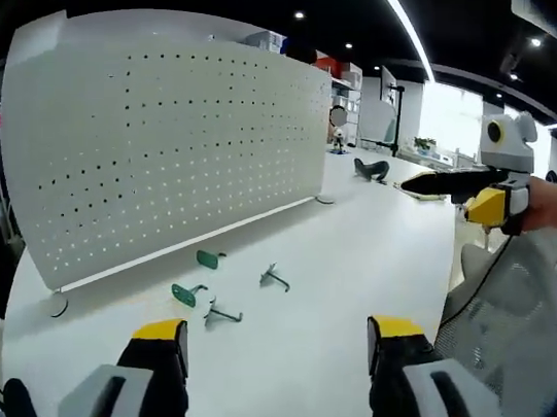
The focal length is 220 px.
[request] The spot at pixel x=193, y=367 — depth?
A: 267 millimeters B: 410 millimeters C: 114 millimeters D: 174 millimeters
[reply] D
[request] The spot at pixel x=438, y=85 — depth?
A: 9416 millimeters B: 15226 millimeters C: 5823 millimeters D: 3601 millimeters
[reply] D
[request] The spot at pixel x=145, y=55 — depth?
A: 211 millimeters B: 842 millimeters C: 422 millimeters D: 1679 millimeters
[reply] A
